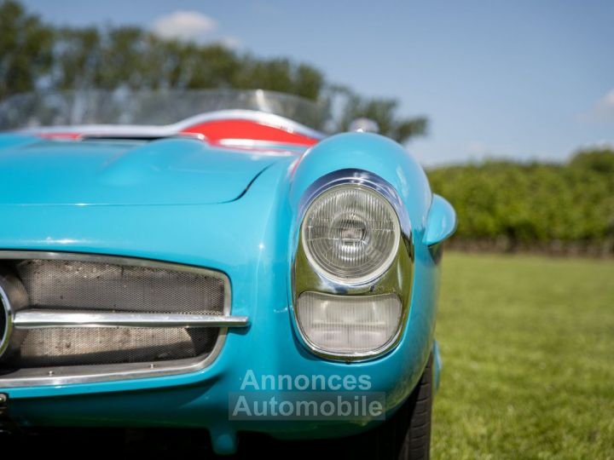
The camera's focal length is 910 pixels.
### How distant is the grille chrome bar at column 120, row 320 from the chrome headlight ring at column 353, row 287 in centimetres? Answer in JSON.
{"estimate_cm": 44}

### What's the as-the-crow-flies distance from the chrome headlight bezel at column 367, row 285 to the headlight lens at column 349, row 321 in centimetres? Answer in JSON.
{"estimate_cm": 8}

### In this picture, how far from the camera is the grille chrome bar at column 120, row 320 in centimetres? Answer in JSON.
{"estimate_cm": 170}

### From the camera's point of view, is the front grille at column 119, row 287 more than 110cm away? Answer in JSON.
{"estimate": true}

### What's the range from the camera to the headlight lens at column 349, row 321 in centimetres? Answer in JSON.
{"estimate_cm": 168}

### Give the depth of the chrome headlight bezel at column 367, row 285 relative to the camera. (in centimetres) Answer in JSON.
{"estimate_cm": 167}

